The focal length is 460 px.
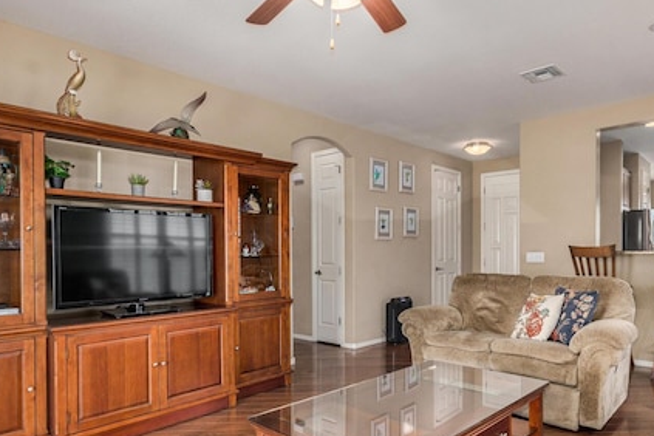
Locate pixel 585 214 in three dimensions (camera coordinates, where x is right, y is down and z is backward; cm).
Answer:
(262, -3, -458)

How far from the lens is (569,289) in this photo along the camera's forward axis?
329 centimetres

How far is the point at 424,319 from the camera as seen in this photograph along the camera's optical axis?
11.4 ft

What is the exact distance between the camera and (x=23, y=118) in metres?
2.59

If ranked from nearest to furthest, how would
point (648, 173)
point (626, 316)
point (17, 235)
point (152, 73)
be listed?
point (17, 235) < point (626, 316) < point (152, 73) < point (648, 173)

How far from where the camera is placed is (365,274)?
5441 mm

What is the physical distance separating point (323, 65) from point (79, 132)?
1755 mm

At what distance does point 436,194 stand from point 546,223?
194cm

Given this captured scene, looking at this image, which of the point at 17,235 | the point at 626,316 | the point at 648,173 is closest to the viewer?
the point at 17,235

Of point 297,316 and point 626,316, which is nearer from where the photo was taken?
point 626,316

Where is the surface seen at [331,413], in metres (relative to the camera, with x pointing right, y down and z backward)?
(0.02, 0.83, -1.88)

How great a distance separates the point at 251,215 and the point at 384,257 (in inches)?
89.3

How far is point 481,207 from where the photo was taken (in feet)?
23.4

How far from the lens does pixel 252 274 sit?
384 cm

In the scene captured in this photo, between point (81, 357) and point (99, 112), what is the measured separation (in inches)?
67.1

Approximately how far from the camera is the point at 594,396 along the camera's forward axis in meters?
2.63

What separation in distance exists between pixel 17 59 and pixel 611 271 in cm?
493

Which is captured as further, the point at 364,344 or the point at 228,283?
the point at 364,344

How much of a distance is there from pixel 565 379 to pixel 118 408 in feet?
8.97

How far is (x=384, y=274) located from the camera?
570 centimetres

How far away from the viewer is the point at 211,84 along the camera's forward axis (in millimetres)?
4042

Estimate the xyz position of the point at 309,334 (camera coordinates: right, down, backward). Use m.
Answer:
(-0.21, 1.49, -5.77)

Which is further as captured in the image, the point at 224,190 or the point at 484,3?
the point at 224,190
